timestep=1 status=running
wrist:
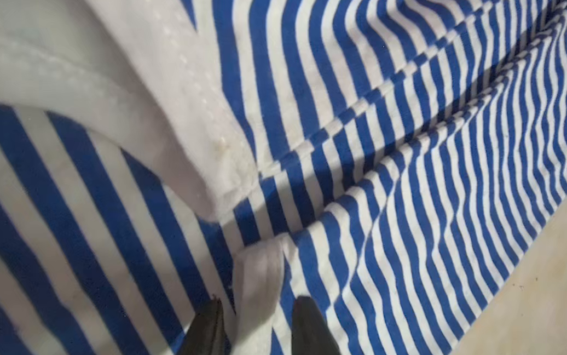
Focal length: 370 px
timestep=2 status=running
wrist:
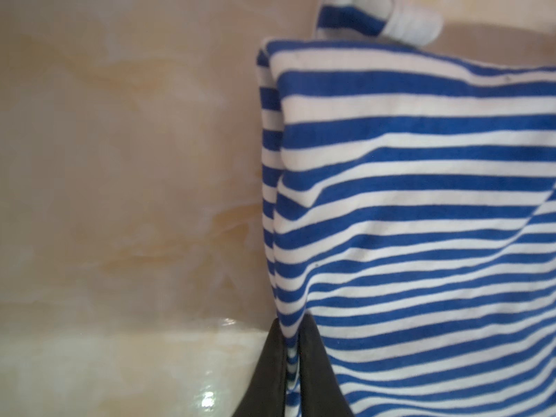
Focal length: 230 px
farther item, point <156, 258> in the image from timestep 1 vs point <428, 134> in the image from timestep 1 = point <428, 134> in the image from timestep 1
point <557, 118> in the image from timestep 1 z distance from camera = 0.20 m
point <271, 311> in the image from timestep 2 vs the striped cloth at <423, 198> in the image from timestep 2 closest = the striped cloth at <423, 198> in the image from timestep 2
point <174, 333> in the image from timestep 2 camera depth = 0.10 m
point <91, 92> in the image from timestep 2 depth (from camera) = 0.07 m
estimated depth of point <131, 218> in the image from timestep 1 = 0.09 m
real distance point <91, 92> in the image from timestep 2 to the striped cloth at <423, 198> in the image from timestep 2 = 0.11 m
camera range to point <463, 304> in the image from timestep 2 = 0.10 m
